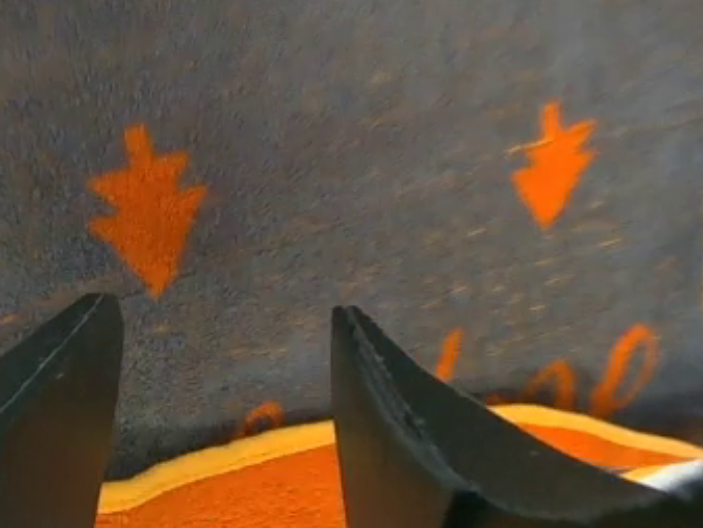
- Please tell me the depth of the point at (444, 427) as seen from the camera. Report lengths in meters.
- 0.090 m
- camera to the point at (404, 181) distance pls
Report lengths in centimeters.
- 22.8 cm
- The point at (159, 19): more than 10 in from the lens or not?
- no
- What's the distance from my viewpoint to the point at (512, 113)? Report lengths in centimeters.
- 23.8 cm
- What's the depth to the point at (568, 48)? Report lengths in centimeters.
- 24.0 cm
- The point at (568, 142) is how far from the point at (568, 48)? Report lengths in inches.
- 1.1 in
